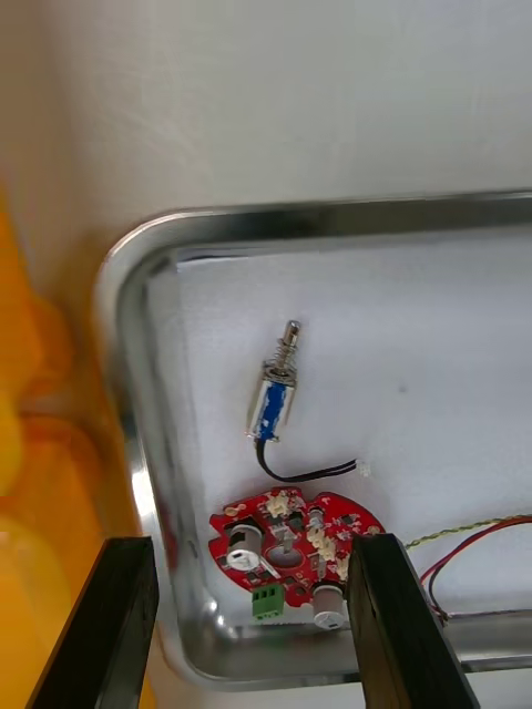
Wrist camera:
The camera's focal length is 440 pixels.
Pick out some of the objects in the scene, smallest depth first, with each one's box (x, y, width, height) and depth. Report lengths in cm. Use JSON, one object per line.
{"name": "small solenoid", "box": [247, 320, 54, 121], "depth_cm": 18.2}
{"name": "red circuit board", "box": [209, 487, 176, 120], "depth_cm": 20.3}
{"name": "metal tray", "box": [95, 192, 437, 498], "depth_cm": 24.2}

